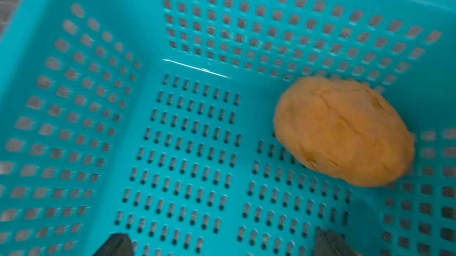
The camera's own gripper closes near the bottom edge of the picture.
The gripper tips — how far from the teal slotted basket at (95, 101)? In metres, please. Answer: around 0.130 m
